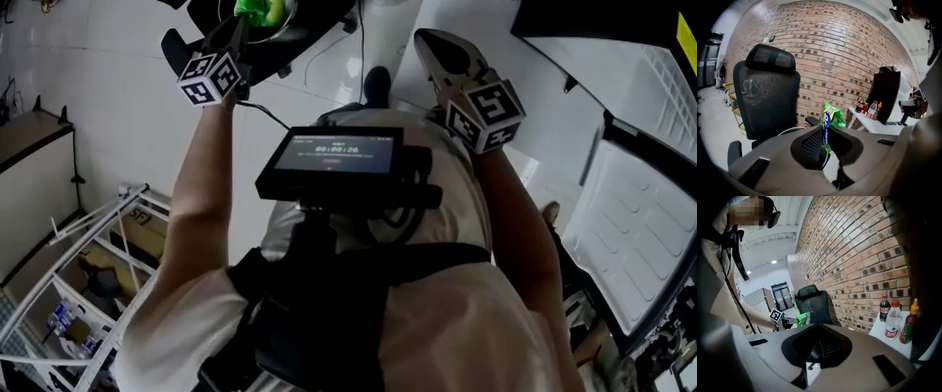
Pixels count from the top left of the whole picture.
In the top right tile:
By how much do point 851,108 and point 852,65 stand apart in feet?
1.564

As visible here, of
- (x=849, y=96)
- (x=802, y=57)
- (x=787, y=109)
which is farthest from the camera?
(x=849, y=96)

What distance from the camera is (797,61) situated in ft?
1.698

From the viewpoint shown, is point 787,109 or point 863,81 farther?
point 863,81

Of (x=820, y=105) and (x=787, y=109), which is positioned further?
(x=820, y=105)

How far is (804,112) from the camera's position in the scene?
2.153 feet

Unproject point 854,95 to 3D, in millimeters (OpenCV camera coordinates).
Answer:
(357, -5, 612)

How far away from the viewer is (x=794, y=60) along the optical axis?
0.377m

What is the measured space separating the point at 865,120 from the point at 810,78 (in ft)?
2.085

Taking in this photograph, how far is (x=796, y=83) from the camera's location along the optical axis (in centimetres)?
48.5

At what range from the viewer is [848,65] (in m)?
0.532

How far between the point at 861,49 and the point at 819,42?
472 millimetres

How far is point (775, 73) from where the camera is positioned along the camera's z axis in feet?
1.125

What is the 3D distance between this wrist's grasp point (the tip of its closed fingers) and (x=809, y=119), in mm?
399

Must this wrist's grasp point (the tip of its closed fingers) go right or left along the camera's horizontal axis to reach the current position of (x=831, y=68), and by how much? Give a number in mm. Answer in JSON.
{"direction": "right", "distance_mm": 75}

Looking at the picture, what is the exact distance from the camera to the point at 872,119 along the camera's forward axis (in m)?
0.416

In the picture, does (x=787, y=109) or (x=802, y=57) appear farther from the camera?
(x=802, y=57)

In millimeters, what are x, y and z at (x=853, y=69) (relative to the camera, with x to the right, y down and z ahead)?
(310, -276, 543)

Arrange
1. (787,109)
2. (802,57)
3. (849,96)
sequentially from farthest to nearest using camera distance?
(849,96) > (802,57) > (787,109)

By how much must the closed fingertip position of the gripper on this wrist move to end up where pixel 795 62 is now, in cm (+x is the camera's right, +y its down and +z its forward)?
(-22.6, -31.0, 27.2)

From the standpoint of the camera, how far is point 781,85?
38.9 centimetres

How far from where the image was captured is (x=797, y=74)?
493mm

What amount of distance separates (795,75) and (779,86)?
169 millimetres

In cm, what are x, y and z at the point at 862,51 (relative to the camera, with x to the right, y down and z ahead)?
(44.4, -50.8, 48.5)

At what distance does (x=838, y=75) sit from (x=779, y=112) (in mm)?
625

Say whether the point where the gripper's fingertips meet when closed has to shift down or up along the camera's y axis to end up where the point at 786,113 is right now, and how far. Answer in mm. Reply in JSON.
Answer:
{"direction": "down", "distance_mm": 94}

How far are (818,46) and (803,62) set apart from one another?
0.231m
